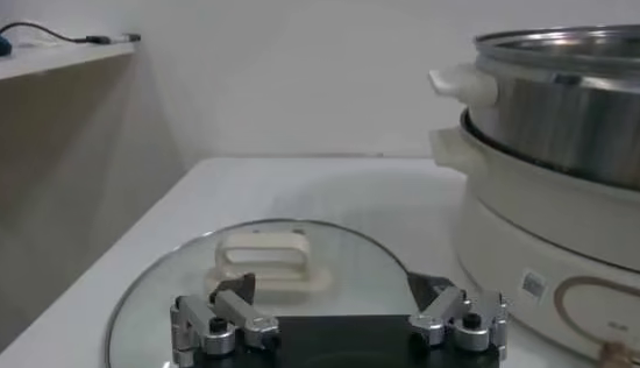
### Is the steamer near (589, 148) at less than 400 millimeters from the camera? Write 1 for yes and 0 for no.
1

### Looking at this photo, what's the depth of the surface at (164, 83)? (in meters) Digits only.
0.671

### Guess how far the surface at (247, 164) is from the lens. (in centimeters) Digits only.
67.8

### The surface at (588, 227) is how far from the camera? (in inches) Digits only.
10.0

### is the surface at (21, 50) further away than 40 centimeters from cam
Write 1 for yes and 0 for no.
1

